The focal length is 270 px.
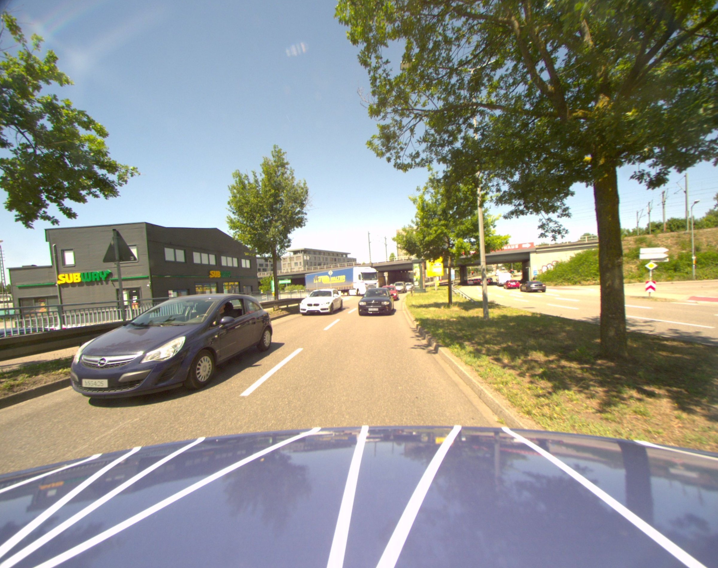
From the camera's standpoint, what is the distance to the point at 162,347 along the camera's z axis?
4049mm

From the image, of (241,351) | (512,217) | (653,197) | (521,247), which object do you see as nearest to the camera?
(653,197)

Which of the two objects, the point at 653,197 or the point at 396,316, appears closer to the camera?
the point at 653,197

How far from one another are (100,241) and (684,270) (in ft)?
192

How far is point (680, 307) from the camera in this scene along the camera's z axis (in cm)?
1376

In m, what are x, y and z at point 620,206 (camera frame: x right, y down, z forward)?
(4.06, -1.19, 4.15)

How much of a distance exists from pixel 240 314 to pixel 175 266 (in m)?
21.0

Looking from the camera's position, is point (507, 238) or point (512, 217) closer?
point (512, 217)

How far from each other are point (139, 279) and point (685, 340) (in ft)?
91.6

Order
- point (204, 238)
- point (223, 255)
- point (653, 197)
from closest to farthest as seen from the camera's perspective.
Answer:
point (653, 197) < point (204, 238) < point (223, 255)

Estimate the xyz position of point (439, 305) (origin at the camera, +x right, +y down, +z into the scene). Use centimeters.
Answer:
(540, 147, 1803)

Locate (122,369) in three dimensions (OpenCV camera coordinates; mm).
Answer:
(-3048, 1113, 3591)

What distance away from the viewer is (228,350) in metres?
5.06

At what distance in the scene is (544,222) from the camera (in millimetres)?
6419

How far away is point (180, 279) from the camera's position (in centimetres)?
2340

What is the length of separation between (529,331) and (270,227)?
490 inches

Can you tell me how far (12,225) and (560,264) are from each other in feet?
185

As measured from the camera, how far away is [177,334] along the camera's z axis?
14.6 ft

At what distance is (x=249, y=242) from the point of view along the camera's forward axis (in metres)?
14.3

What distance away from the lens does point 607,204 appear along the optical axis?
4144 millimetres

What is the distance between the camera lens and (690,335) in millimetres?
7428

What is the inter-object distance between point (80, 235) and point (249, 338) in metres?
23.4

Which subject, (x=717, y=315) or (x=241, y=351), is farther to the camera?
(x=717, y=315)
